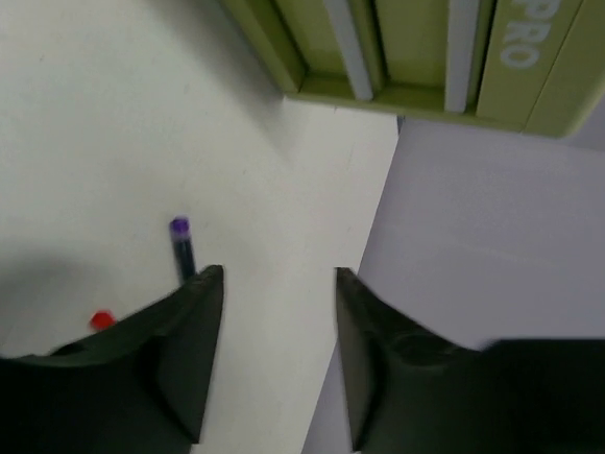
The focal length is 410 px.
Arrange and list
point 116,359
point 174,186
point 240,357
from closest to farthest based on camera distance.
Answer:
point 116,359 → point 174,186 → point 240,357

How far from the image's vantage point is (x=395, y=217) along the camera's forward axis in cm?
84.4

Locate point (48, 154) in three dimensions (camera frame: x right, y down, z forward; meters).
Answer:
(-0.101, -0.029, 0.159)

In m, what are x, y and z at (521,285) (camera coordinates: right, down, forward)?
(0.398, 0.107, 0.751)

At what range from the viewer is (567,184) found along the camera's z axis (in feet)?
2.560

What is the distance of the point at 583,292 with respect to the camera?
0.722 m

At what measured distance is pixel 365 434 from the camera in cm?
8.5

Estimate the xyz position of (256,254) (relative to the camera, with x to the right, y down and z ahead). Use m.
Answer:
(-0.040, 0.023, 0.353)

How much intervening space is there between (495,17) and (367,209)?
54.2 centimetres

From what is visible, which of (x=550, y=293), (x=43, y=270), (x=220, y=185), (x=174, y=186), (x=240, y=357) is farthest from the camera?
(x=550, y=293)

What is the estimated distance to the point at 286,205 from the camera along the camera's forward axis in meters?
0.387

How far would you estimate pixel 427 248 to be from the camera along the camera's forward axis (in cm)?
81.1

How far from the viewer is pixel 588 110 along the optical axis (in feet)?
0.755

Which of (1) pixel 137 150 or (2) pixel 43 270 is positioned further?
(1) pixel 137 150

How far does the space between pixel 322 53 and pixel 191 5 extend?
99 mm

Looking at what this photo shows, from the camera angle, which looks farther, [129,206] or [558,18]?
[129,206]

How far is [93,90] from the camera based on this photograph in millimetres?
170

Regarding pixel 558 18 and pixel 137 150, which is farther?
pixel 137 150

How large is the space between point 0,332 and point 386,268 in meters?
0.721

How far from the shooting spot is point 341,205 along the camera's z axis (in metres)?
0.562

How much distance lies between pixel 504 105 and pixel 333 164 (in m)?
0.255

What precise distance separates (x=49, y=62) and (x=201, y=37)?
9.4 centimetres

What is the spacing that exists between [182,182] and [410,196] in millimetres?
680
